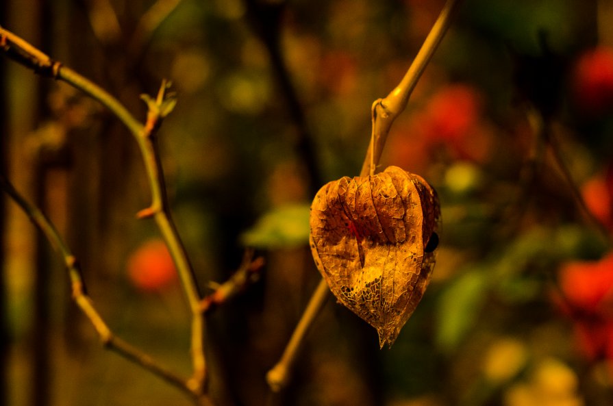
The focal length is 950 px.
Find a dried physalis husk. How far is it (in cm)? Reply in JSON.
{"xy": [377, 244], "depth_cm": 27.4}
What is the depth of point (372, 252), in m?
0.273
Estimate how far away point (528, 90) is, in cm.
35.4
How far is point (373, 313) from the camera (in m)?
0.273
